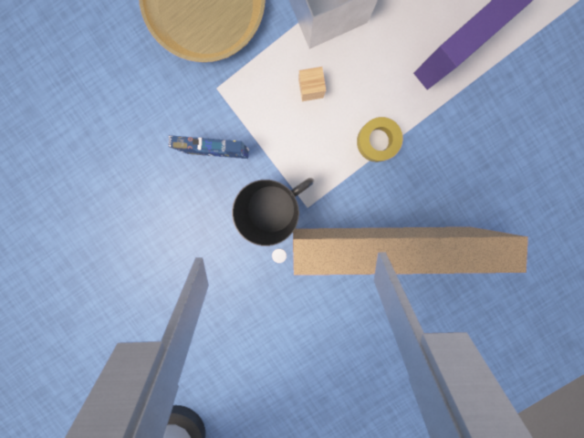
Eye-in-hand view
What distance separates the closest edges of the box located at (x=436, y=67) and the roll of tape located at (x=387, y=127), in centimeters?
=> Around 7 cm
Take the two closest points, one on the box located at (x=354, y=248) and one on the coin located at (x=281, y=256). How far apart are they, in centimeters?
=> Around 1 cm
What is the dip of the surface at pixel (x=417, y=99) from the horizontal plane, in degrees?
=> Around 0°
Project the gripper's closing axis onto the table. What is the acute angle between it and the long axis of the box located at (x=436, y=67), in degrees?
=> Around 40°
